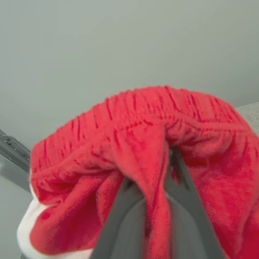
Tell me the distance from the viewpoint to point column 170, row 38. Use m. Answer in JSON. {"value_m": 0.547}
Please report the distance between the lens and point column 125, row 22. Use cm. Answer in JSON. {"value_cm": 53.3}
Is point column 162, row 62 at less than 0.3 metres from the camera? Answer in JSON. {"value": false}
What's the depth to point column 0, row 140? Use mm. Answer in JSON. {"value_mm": 765}
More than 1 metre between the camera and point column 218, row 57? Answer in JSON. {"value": false}
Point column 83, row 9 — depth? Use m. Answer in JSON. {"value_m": 0.523}
